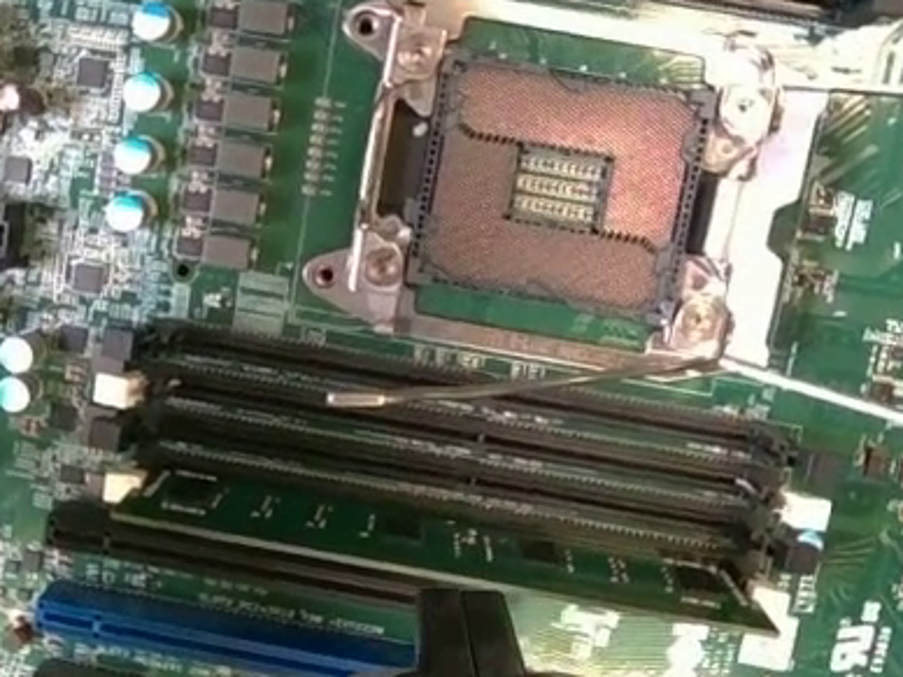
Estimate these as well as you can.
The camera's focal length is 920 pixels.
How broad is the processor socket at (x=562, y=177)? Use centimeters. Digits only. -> 5.8
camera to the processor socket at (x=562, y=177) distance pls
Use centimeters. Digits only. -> 20.2
